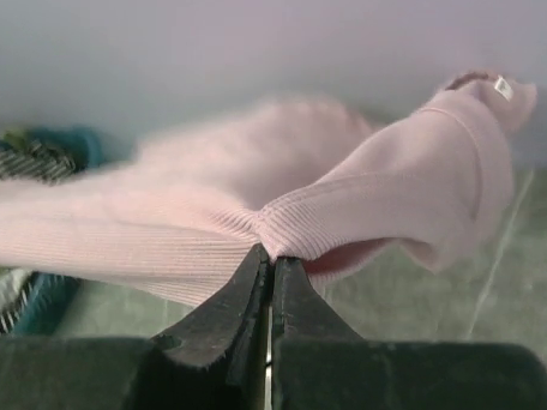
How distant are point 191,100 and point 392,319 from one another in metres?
0.351

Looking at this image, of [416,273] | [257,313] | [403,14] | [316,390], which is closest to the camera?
[316,390]

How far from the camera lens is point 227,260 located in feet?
0.507

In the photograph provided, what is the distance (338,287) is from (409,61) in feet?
0.873

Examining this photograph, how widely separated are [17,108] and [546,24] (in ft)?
2.433

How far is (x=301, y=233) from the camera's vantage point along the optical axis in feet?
0.468

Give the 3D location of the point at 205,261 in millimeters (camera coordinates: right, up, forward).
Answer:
(-23, -19, 159)

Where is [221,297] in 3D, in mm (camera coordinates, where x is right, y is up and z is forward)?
(-11, -19, 100)

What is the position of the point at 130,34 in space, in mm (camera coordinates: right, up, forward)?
(-149, 178, 492)

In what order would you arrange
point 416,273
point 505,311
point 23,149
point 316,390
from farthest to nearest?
point 23,149, point 416,273, point 505,311, point 316,390

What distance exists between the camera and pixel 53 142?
0.797 metres

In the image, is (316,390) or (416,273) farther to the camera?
(416,273)

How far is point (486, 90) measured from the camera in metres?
0.392

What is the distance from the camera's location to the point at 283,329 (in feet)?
0.270

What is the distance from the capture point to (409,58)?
1.347 ft

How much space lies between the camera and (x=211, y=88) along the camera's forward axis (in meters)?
0.544

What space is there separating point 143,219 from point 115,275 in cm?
2.4

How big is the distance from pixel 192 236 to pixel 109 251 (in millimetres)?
40

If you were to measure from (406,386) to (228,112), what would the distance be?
1.870 ft

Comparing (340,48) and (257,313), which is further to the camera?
(340,48)

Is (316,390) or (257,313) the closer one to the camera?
(316,390)

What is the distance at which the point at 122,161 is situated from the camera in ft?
2.731

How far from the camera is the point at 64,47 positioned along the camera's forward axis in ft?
1.808
